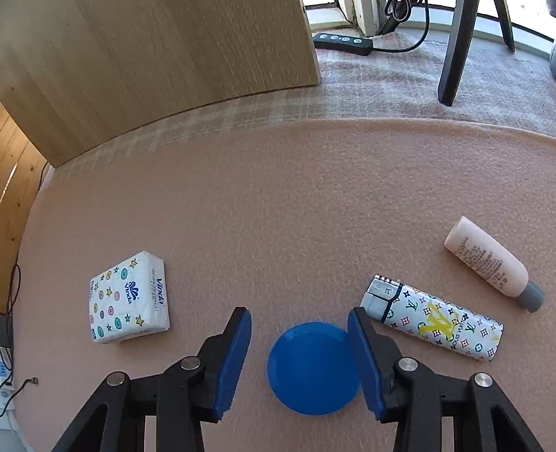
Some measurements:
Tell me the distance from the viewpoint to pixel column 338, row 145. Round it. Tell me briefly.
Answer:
From the viewpoint of this photo, pixel column 338, row 145 is 18 cm away.
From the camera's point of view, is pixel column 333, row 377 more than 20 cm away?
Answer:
Nope
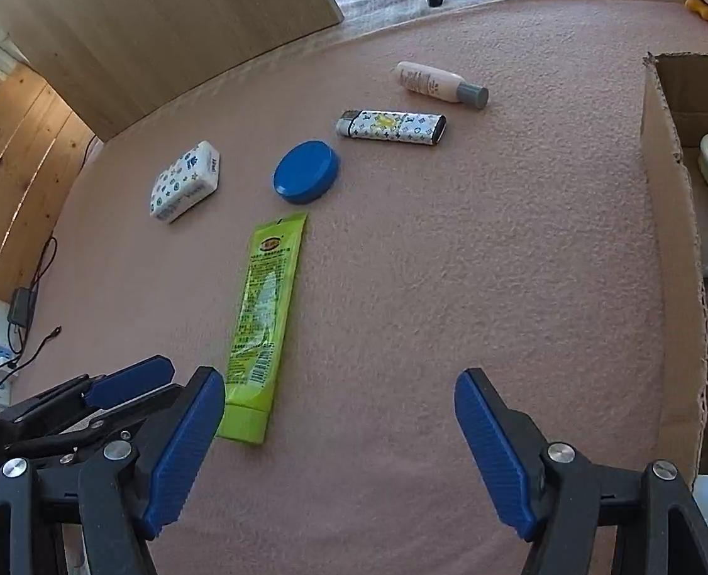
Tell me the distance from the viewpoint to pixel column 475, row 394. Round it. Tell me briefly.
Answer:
From the viewpoint of this photo, pixel column 475, row 394 is 10 cm away.
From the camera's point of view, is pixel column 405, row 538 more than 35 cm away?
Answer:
Nope
